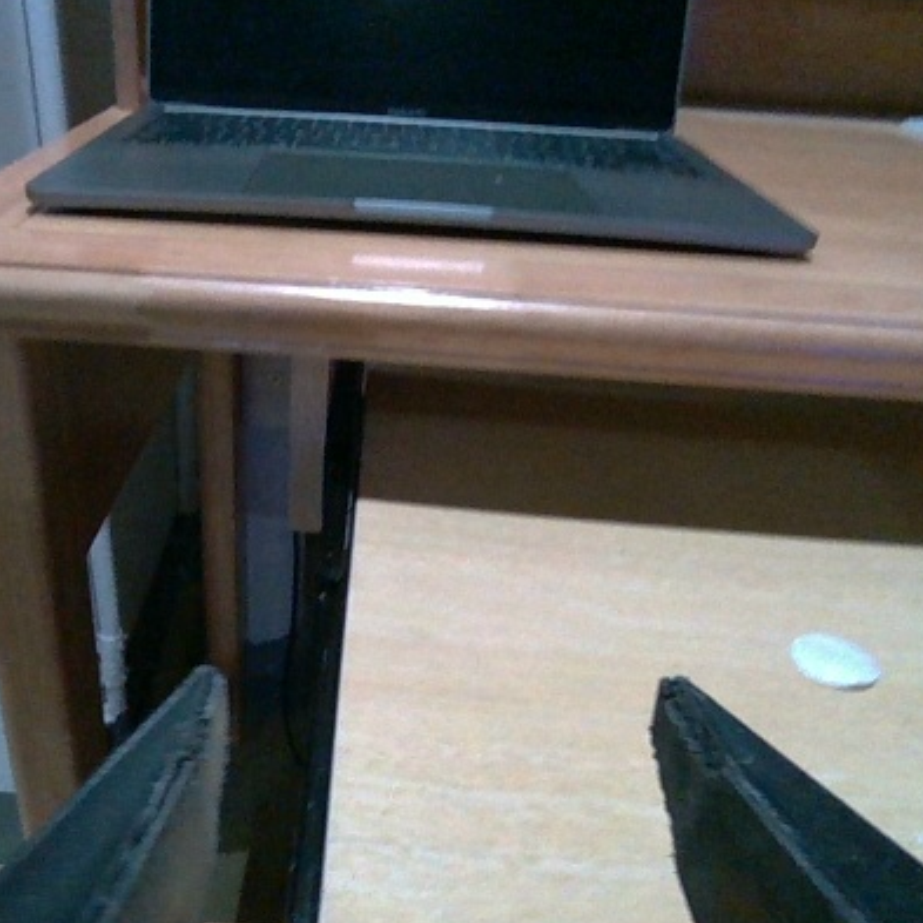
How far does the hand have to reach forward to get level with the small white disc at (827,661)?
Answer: Approximately 145 millimeters
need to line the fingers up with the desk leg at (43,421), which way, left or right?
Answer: Left
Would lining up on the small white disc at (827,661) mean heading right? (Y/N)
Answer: Y
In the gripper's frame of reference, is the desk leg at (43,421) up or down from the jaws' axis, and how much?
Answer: Down 80 millimeters
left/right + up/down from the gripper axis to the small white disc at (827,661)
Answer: Right 135 millimeters, then down 111 millimeters
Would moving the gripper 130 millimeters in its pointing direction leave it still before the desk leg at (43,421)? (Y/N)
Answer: Y
